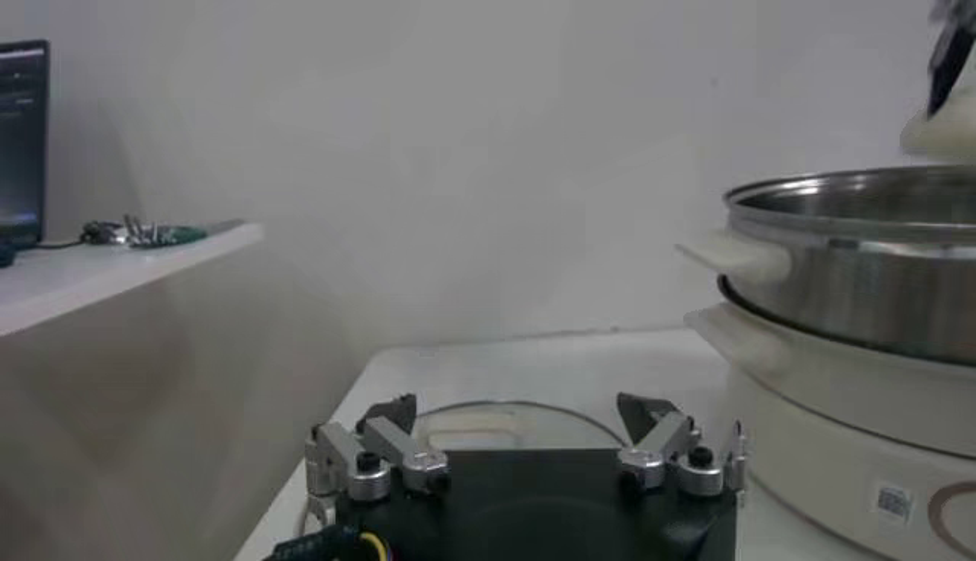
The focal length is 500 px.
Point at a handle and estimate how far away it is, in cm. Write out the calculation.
Position in the image: (743, 258)
Opposite edges: (689, 241), (789, 272)
Apparent span = √((789 - 689)² + (272 - 241)²) = 105 px
Actual span ≈ 7.5 cm
Depth = focal length × actual span / apparent span = 500 × 7.5 / 105 = 35.7 cm
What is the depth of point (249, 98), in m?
0.664
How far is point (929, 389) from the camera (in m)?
0.270
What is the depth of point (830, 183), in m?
0.461
